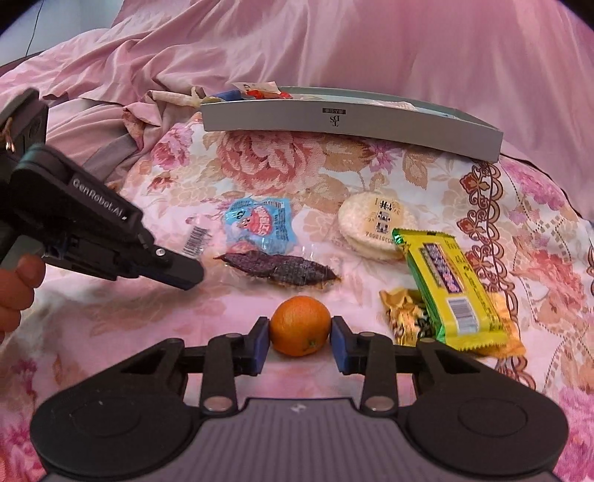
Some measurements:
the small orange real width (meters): 0.029
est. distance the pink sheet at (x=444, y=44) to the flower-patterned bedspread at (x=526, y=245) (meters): 0.418
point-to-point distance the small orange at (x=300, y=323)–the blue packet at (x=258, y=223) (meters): 0.132
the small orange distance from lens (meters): 0.125
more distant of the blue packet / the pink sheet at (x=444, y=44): pink sheet
